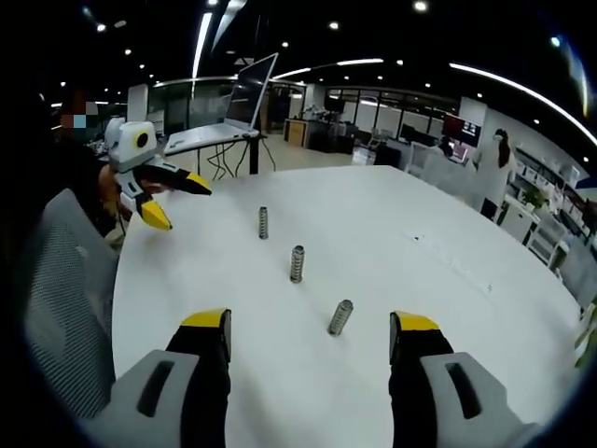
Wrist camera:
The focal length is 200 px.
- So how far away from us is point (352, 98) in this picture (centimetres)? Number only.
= 542.6
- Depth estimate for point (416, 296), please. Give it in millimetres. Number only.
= 261
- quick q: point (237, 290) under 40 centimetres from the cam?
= yes
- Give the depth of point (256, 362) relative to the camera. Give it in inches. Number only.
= 6.5
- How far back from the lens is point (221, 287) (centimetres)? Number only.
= 24.3
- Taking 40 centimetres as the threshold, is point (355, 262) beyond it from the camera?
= no
